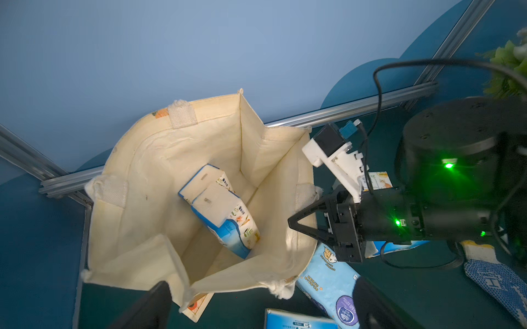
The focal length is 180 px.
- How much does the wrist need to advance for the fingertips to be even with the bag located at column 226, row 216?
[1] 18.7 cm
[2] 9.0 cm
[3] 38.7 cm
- 1
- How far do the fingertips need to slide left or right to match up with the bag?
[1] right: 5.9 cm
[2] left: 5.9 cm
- 2
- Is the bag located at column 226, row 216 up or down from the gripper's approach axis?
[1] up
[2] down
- 2
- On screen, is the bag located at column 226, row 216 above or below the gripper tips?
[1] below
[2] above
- 2
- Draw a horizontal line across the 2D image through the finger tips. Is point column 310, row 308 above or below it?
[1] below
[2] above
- 1
